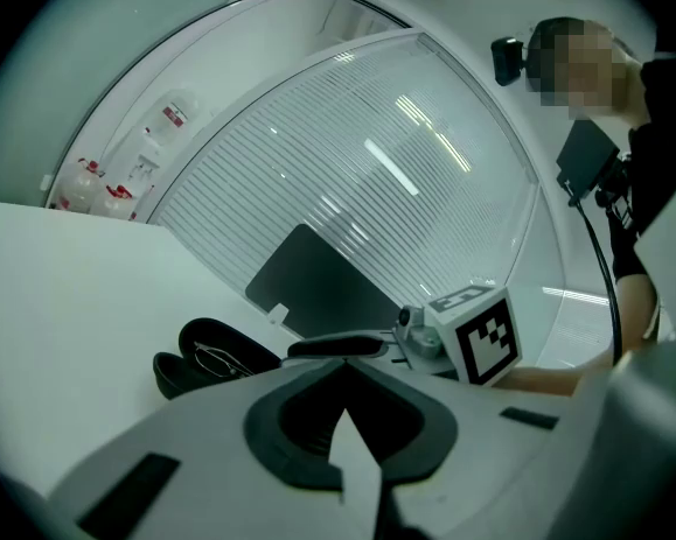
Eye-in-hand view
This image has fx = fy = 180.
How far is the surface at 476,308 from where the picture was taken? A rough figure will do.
0.09 metres
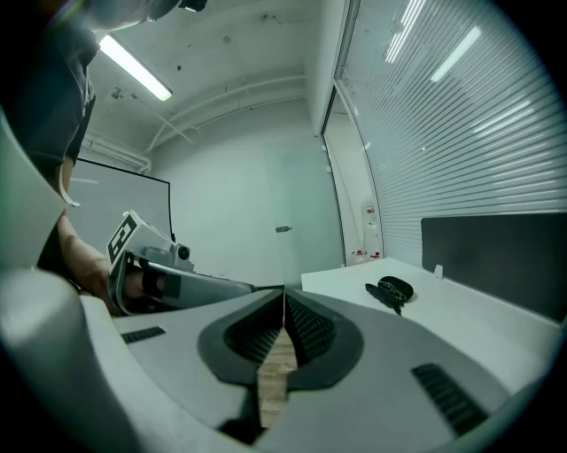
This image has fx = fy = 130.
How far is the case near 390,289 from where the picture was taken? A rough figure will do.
0.37 metres
